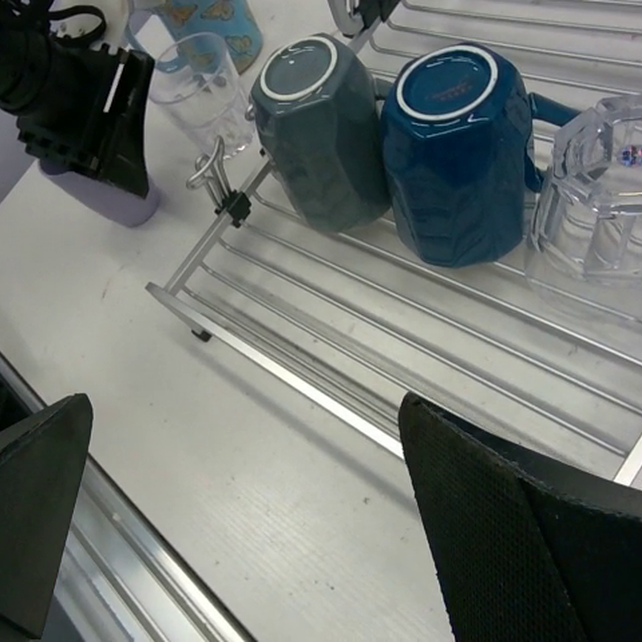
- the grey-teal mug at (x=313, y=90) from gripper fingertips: 21 centimeters
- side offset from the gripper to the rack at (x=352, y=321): 8 centimeters right
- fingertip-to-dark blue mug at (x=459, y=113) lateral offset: 10 centimeters right
